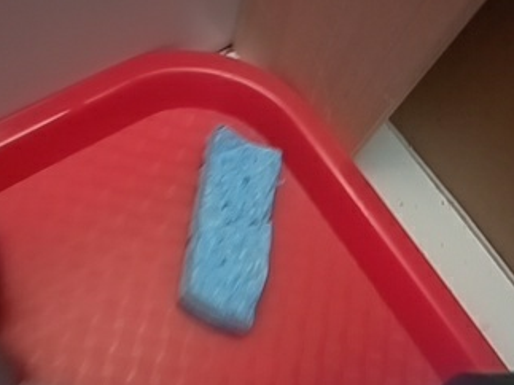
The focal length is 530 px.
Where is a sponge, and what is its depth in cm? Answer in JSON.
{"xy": [225, 274], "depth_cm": 17.6}
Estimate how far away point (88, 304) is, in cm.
18.8
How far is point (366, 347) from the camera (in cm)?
19.8
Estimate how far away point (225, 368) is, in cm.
18.8
